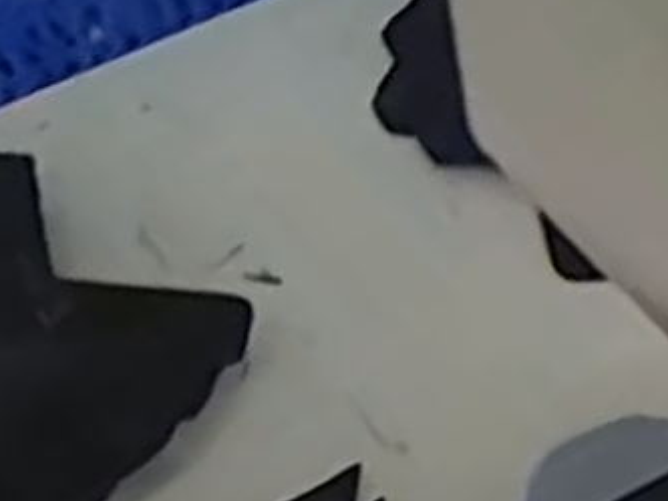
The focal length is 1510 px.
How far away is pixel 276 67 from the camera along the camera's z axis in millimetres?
701

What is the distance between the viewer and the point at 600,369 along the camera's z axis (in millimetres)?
575

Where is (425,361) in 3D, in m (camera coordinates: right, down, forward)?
(0.037, 0.044, 0.601)

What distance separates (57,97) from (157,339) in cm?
19.4

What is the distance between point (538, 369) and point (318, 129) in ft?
0.51

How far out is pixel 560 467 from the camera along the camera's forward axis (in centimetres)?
48.4

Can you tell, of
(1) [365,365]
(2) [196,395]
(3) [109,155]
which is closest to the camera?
(2) [196,395]

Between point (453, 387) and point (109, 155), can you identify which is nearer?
point (453, 387)

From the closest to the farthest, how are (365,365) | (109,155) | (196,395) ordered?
(196,395), (365,365), (109,155)

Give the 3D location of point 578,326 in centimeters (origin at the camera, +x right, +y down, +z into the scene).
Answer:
(9.6, 3.0, 58.6)

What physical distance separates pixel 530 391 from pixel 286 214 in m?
0.13

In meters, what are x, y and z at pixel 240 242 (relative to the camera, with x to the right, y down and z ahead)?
(-0.039, -0.003, 0.629)

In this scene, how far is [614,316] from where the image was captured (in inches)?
22.99

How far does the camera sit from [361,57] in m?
0.71

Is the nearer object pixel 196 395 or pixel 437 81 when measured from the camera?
pixel 196 395

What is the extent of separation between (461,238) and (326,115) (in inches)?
3.40

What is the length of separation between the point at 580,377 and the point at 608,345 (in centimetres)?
1.7

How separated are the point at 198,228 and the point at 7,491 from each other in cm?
16.1

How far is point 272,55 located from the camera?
0.71 meters

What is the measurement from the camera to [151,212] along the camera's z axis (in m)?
0.64

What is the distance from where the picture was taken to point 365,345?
60.7 cm

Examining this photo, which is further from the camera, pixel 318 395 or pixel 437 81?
pixel 437 81

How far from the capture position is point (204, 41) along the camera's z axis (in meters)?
0.73
